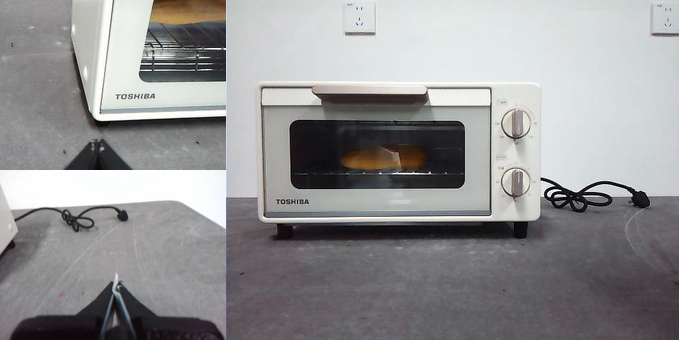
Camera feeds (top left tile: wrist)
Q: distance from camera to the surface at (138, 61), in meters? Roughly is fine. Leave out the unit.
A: 0.26
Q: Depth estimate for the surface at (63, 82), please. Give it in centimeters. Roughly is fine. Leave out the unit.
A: 39
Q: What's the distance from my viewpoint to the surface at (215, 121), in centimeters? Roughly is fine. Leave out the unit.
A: 35
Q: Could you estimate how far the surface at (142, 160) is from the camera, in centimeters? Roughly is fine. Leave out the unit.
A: 29
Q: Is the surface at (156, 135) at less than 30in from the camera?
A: Yes.
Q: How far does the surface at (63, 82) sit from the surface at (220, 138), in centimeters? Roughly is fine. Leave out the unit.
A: 21
